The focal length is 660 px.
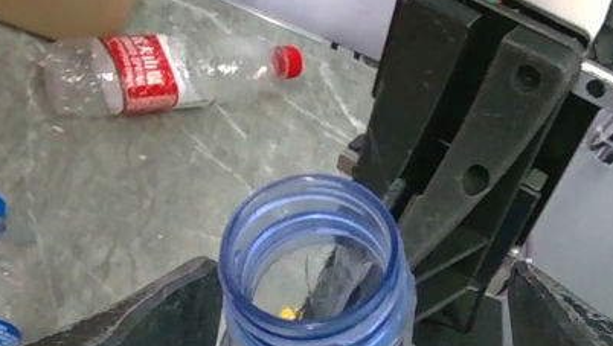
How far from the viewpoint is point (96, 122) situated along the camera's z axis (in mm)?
568

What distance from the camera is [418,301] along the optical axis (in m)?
0.229

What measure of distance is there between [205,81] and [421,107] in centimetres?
42.2

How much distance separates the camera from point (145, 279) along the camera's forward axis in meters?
0.487

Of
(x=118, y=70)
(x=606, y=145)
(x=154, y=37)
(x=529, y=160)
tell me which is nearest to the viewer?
(x=529, y=160)

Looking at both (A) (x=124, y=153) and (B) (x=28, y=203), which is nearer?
(B) (x=28, y=203)

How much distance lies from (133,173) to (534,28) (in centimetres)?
41.7

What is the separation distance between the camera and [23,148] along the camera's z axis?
0.526 meters

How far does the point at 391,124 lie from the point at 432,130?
13 millimetres

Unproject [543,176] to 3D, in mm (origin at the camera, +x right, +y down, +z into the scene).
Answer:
(82, 1, 218)

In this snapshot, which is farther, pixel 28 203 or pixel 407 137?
pixel 28 203

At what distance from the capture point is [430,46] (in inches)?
7.50

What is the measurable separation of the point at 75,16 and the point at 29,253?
0.214m

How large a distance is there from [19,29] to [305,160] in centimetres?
27.1

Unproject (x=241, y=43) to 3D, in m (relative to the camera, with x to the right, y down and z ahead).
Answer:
(-0.058, -0.121, 0.632)

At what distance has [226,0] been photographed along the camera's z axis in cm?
75.7

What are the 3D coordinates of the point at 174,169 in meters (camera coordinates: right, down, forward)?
(-0.106, -0.002, 0.563)

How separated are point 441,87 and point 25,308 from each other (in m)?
0.353

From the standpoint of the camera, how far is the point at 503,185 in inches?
8.05

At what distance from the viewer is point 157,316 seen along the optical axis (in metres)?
0.110

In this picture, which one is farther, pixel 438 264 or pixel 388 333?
pixel 438 264

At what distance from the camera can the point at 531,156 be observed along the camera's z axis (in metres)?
0.195

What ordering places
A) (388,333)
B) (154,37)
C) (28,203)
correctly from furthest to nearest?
(154,37)
(28,203)
(388,333)
